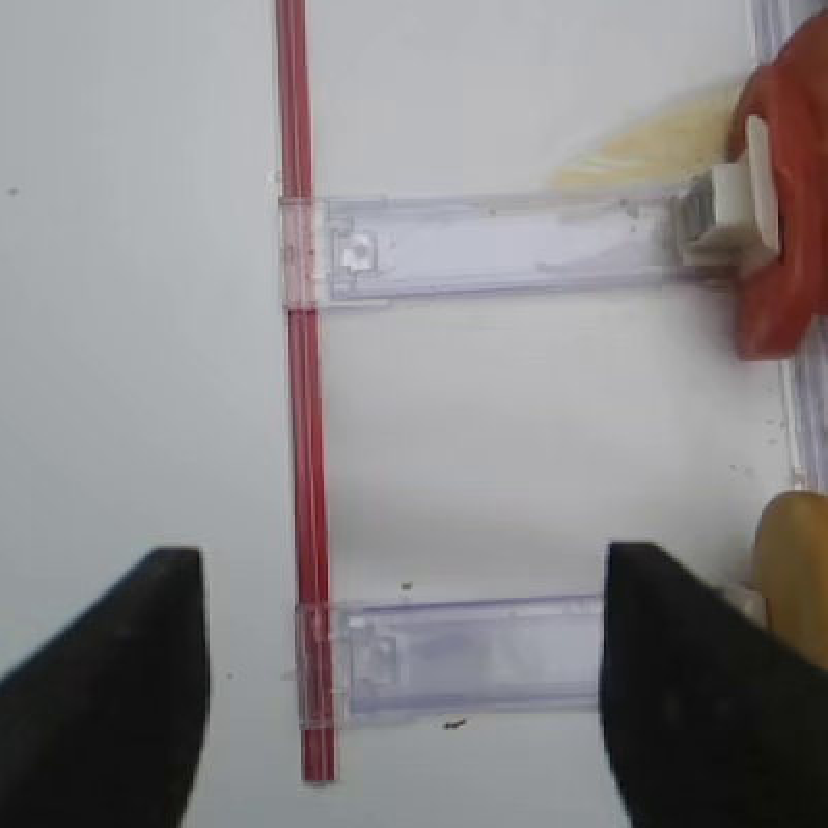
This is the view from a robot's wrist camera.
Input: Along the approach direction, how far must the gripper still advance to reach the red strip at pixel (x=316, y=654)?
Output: I'd say 177 millimetres.
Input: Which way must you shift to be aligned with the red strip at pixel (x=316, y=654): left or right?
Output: Hmm, left.
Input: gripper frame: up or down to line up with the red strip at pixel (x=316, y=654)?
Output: It's down in the gripper's frame.
